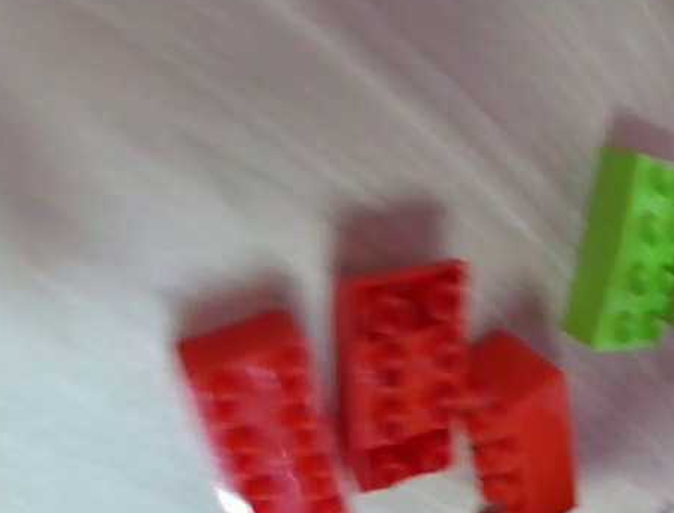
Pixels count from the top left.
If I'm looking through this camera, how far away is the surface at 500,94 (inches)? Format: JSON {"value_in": 6.5}
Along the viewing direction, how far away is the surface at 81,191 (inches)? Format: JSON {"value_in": 5.2}
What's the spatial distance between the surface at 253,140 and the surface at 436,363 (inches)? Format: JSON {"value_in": 2.8}
